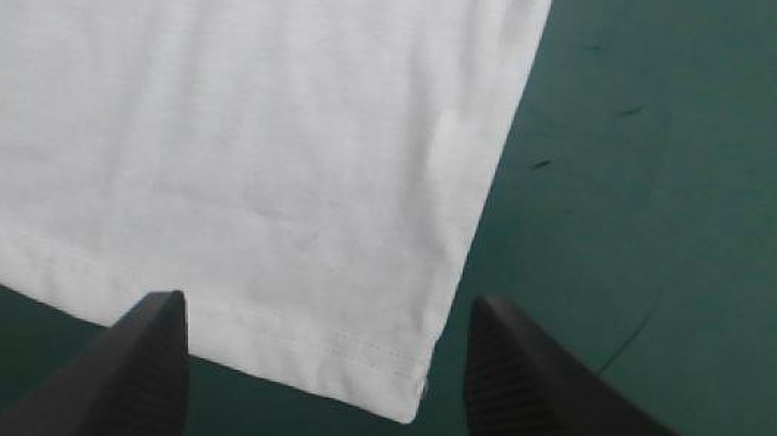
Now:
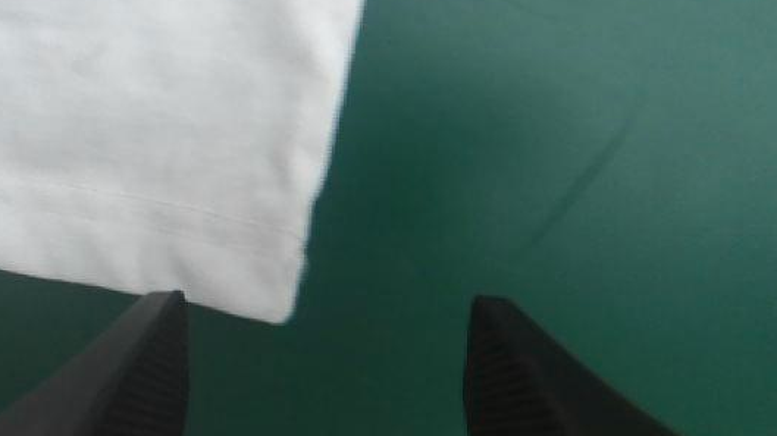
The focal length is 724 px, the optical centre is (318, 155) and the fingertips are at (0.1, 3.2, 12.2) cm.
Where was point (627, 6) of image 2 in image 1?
[649, 237]
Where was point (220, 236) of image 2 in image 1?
[372, 359]
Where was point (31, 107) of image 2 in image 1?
[268, 267]
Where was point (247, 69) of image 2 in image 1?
[402, 255]
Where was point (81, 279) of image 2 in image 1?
[281, 380]
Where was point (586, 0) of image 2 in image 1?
[622, 232]
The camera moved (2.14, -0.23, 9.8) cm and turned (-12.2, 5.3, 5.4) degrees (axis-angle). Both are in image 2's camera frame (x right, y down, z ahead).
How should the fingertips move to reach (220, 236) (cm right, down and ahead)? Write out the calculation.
Same point in image 1: (372, 359)
Lens distortion: small
With the camera's turn undone = (372, 359) rotated by (12.2, -5.3, -5.4) degrees = (315, 197)
Disparity in x = 315 - 220 = 95 px
Pixels from centre = 315 - 318 = -3 px
Depth = (focal length × move right - pixels from centre × move ahead) / disparity = (724 × 2.14 - (-3) × 9.8) / 95 = (1549.36 - (-29.4)) / 95 = 1578.76 / 95 = 16.6 cm
Right of the camera = (x - centre x) × depth / focal length = (220 - 318) × 16.6 / 724 = -2.2 cm
Down from the camera = (y - centre y) × depth / focal length = (236 - 155) × 16.6 / 724 = 1.9 cm
From the fingertips = (right, down, depth) - fingertips = (-2.2, 1.9, 16.6) - (0.1, 3.2, 12.2) = (-2.3, -1.3, 4.4) cm
Would the fingertips close on that exact spot? no
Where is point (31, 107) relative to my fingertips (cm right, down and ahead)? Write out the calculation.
Same point in image 1: (268, 267)
Lens distortion: small
With the camera's turn undone = (268, 267) rotated by (12.2, -5.3, -5.4) degrees = (204, 120)
Disparity in x = 204 - 31 = 173 px
Pixels from centre = 204 - 318 = -114 px
Depth = (focal length × move right - pixels from centre × move ahead) / disparity = (724 × 2.14 - (-114) × 9.8) / 173 = (1549.36 - (-1117.2)) / 173 = 2666.56 / 173 = 15.4 cm
Right of the camera = (x - centre x) × depth / focal length = (31 - 318) × 15.4 / 724 = -6.1 cm
Down from the camera = (y - centre y) × depth / focal length = (107 - 155) × 15.4 / 724 = -1.0 cm
From the fingertips = (right, down, depth) - fingertips = (-6.1, -1.0, 15.4) - (0.1, 3.2, 12.2) = (-6.2, -4.2, 3.2) cm
Would the fingertips close on that exact spot? no
